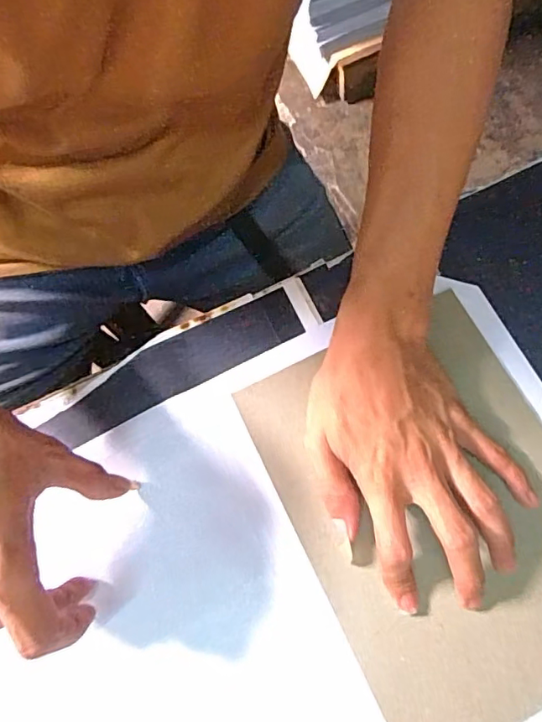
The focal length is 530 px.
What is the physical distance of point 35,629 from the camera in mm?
259

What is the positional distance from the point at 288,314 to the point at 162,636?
0.212 metres

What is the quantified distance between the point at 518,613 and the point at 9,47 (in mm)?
415

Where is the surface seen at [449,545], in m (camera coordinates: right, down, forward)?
(0.097, 0.099, 0.285)

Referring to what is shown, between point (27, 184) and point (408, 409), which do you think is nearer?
point (408, 409)

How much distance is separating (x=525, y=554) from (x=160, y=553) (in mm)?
221

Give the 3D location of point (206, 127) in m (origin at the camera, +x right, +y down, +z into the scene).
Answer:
(-0.049, -0.183, 0.413)

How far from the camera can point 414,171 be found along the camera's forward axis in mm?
301

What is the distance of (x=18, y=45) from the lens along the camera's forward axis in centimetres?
27.7

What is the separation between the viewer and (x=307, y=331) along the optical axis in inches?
14.51

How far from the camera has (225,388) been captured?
361 mm

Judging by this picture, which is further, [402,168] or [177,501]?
[177,501]

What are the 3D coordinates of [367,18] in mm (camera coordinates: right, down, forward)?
(235, -829, 1228)

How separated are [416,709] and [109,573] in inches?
7.61

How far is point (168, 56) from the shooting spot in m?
0.332

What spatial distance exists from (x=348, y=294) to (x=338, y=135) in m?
1.224

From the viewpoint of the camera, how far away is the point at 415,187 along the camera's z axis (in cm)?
30.2

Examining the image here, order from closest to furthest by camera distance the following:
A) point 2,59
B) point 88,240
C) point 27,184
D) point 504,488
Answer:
point 2,59 → point 504,488 → point 27,184 → point 88,240

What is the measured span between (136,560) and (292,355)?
161mm

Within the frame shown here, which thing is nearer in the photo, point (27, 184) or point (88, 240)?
point (27, 184)

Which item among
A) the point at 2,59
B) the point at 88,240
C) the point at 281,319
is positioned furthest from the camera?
the point at 88,240

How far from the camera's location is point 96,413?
0.369 meters

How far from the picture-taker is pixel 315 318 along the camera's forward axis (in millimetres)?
369
